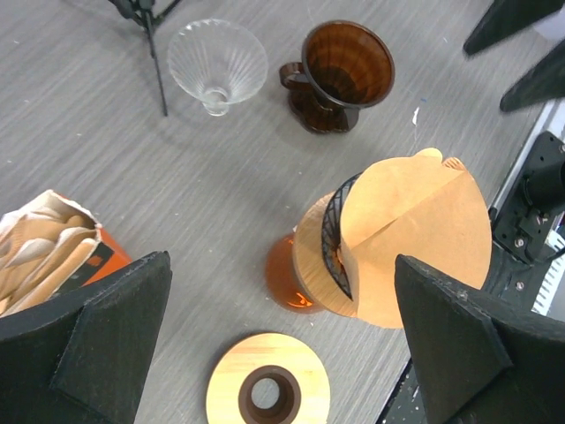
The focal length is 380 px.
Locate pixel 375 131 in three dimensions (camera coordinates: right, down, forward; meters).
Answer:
(0.120, -0.104, 0.490)

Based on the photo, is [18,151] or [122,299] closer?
[122,299]

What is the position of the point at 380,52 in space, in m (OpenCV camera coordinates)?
(0.109, -0.178, 0.424)

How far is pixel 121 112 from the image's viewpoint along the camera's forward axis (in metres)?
0.421

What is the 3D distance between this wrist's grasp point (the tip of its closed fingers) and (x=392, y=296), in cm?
8.4

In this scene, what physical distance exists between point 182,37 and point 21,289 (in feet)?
0.876

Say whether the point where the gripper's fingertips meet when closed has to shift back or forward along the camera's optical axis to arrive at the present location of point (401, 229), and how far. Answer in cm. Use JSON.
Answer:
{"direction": "forward", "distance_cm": 6.5}

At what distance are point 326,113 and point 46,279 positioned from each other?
0.343m

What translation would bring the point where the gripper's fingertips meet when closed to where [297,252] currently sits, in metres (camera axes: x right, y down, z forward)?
(0.012, 0.011, 0.131)

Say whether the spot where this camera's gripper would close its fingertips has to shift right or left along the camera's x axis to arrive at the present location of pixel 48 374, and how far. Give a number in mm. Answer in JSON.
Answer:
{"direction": "left", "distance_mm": 45}

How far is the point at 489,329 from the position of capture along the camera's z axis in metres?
0.079

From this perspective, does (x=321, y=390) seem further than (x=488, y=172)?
No

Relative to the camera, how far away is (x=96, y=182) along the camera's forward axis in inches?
15.65

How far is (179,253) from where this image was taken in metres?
0.400

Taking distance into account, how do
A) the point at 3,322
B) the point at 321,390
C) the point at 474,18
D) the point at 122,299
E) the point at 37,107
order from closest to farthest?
the point at 3,322, the point at 122,299, the point at 321,390, the point at 37,107, the point at 474,18

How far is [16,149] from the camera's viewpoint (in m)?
0.387

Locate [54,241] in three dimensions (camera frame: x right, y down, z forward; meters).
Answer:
(-0.154, 0.020, 0.258)

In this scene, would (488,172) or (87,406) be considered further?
(488,172)

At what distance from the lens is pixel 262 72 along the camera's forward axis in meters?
0.383

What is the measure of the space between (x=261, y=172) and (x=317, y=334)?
0.624 ft

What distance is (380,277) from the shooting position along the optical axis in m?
0.203

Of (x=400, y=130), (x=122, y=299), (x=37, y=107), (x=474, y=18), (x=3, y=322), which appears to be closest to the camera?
(x=3, y=322)

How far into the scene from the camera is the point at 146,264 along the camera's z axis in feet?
0.415

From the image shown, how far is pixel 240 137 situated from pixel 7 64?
25.6cm

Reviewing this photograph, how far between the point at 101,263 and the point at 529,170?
53.8cm

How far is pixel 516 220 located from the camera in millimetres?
493

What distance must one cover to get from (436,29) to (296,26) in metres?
0.217
